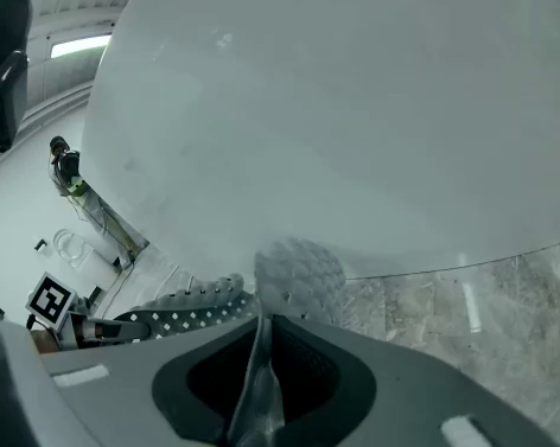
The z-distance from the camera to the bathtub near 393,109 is 141 millimetres.
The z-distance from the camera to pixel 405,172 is 181 millimetres.
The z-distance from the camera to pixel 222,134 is 206 millimetres.
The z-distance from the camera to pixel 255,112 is 178 millimetres.
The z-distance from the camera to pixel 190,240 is 425 millimetres.
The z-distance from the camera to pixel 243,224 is 321 millimetres.
